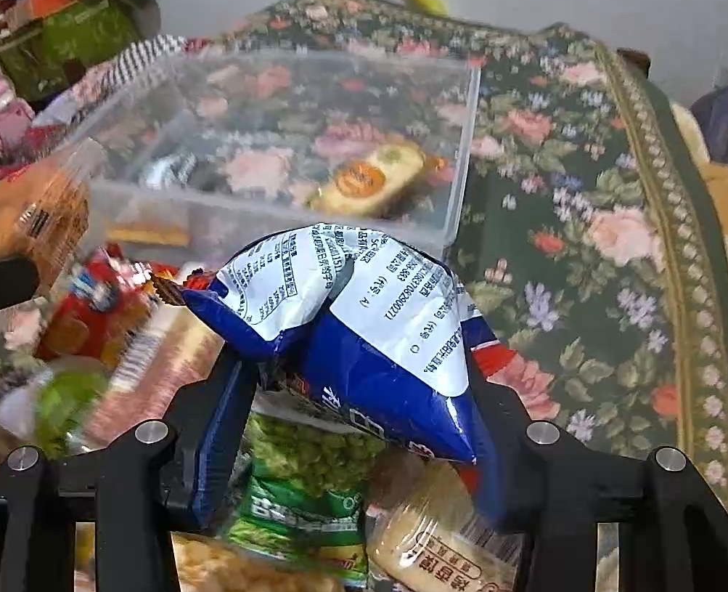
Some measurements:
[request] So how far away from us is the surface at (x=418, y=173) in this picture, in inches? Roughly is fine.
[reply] 11 inches
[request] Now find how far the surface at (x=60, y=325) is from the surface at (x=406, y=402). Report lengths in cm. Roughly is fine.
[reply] 21 centimeters
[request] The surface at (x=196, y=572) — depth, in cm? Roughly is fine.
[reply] 13 centimeters
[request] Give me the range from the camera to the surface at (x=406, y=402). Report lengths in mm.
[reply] 91 millimeters
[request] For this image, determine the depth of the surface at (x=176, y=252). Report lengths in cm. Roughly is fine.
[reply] 25 centimeters
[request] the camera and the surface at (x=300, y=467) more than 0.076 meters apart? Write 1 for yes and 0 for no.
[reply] 1
